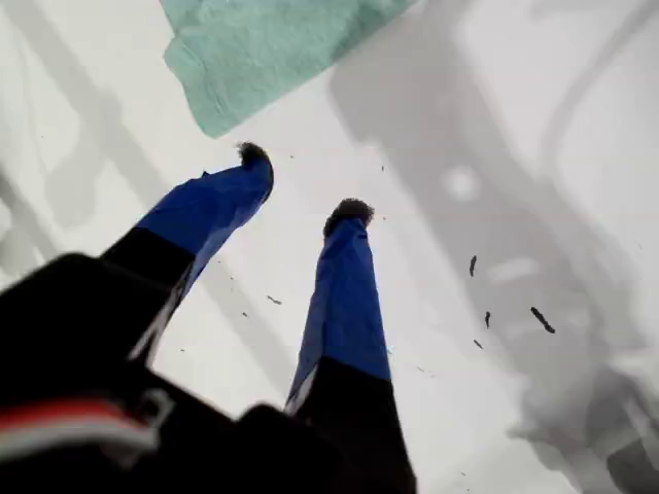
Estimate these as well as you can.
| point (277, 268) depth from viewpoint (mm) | 315 |
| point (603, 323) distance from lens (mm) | 230 |
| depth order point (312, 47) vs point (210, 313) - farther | point (210, 313) |
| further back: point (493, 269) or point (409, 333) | point (409, 333) |
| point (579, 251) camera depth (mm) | 222 |
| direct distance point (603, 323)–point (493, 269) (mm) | 53 |
